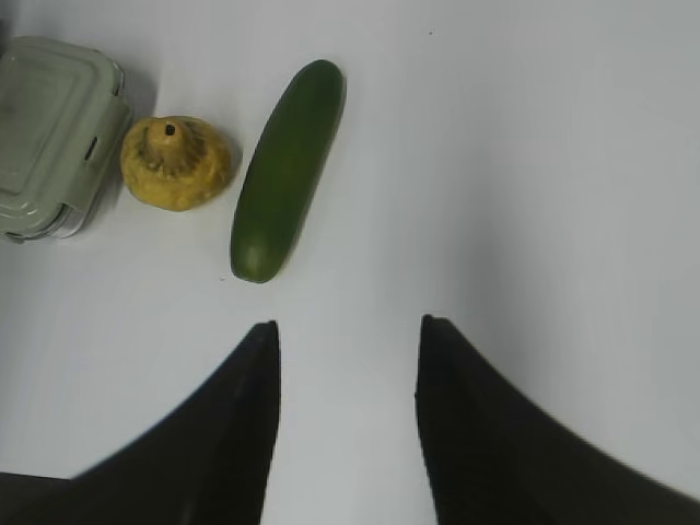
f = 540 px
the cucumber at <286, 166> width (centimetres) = 5
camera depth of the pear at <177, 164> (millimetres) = 357
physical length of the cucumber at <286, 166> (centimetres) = 18
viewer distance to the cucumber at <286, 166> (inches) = 15
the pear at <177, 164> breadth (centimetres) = 8
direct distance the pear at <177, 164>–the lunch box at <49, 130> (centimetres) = 10
